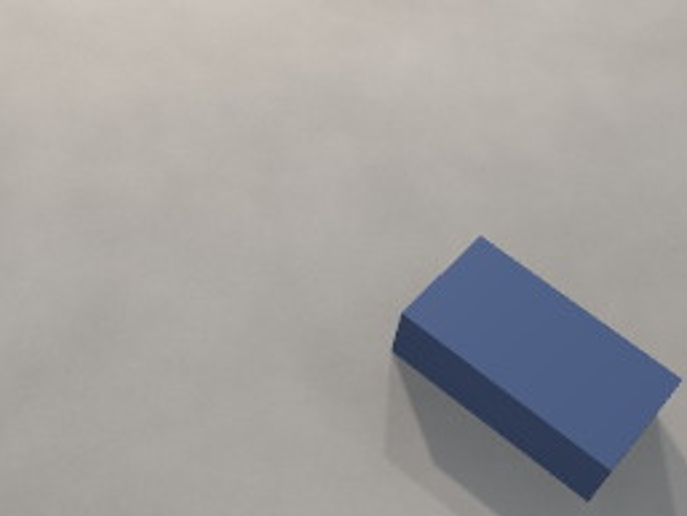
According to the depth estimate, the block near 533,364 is 24 cm from the camera.
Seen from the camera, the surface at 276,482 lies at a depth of 23 cm.
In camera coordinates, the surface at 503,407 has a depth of 24 cm.
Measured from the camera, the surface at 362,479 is 23 cm away.
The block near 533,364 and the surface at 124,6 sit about 16 cm from each other.
